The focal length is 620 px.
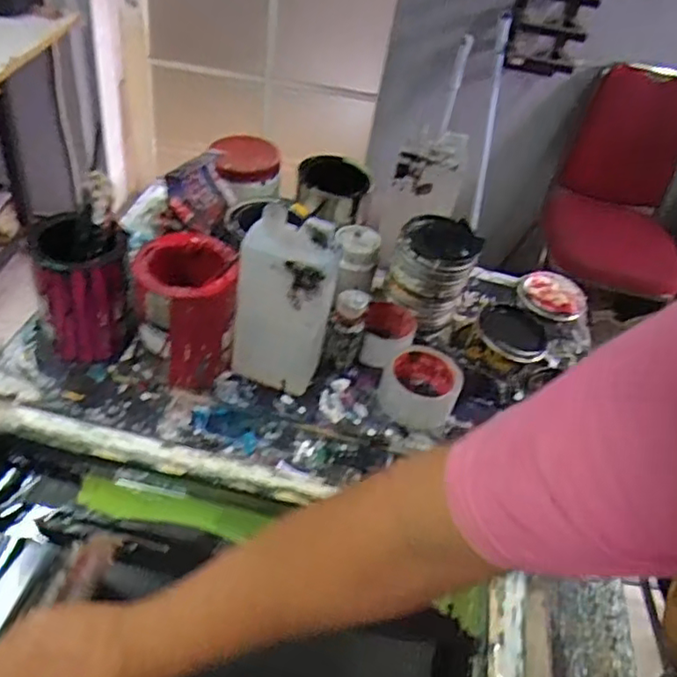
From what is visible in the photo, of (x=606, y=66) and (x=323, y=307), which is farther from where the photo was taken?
(x=606, y=66)

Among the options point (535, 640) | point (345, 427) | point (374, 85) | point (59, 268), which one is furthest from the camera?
point (374, 85)

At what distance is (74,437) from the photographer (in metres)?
0.62

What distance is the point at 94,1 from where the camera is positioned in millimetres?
1951

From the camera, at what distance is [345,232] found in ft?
2.74

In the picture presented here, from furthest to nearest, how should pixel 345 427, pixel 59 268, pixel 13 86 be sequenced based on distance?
pixel 13 86 → pixel 345 427 → pixel 59 268

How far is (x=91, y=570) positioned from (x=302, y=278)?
1.055ft

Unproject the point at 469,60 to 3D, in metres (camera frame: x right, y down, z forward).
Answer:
(0.439, -0.929, 2.056)

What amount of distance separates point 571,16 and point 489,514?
1830 mm

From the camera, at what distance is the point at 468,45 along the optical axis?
1.96m

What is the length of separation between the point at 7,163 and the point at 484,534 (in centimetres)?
206.4

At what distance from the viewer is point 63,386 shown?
715 mm

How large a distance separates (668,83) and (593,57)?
407 millimetres

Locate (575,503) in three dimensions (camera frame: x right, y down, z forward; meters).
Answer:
(0.108, 0.075, 0.281)

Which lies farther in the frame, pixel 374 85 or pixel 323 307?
pixel 374 85

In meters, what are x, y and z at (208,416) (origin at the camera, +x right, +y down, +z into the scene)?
(-0.150, 0.090, 0.712)

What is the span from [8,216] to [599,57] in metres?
1.96

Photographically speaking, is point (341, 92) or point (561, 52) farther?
point (341, 92)

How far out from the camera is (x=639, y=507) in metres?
0.26

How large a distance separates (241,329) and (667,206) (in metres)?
1.98

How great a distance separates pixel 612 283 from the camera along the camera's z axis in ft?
6.78

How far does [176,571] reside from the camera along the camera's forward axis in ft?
1.89

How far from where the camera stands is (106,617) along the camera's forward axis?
0.44 m
